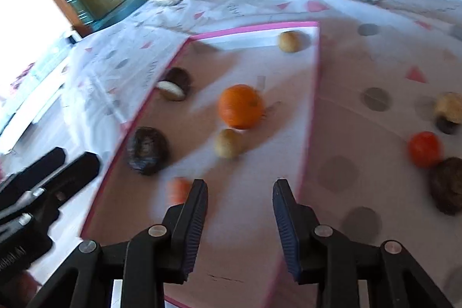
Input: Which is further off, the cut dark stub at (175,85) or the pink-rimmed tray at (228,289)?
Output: the cut dark stub
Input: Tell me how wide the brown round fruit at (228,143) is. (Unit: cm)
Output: roughly 2.3 centimetres
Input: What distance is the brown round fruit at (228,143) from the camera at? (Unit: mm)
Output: roughly 192 millimetres
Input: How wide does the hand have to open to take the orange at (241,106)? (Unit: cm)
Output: roughly 4.1 centimetres
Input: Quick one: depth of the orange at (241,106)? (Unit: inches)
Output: roughly 7.8 inches
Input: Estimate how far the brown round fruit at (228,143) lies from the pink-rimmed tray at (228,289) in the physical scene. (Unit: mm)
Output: roughly 116 millimetres
